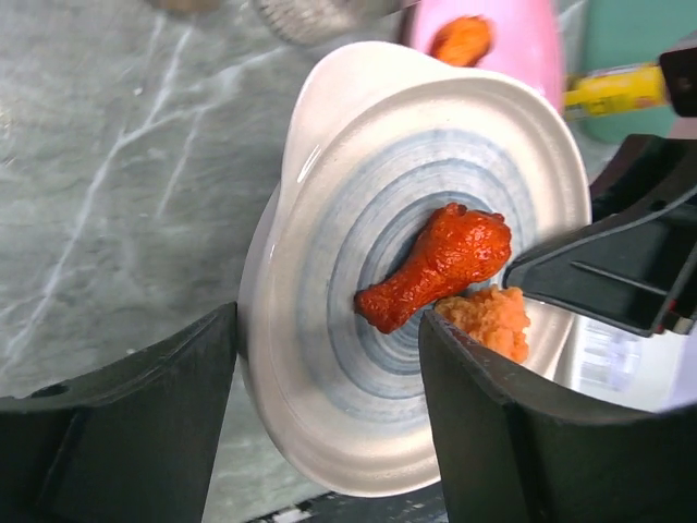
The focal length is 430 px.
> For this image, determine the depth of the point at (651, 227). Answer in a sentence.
From where the picture was taken, the point at (651, 227) is about 20.8 cm away.
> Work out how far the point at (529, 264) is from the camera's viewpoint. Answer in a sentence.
The camera is separated from the point at (529, 264) by 21.1 cm.
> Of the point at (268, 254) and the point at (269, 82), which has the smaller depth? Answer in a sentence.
The point at (268, 254) and the point at (269, 82) differ in depth, and the closer of them is the point at (268, 254).
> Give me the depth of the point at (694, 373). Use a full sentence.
The camera's distance to the point at (694, 373) comes out to 66.1 cm.
